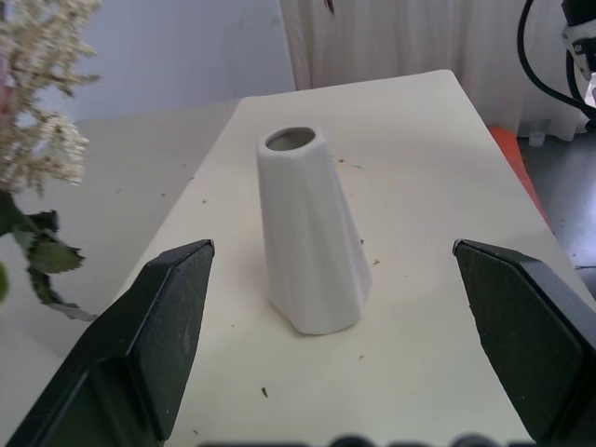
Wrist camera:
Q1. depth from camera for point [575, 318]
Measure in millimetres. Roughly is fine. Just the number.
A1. 63

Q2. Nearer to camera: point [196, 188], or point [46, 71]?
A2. point [46, 71]

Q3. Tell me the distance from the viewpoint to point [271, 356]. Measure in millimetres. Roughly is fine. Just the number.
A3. 265

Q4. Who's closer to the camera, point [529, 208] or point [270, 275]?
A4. point [270, 275]

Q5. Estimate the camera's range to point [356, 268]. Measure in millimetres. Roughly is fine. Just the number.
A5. 252

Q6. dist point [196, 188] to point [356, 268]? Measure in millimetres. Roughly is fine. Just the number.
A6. 294

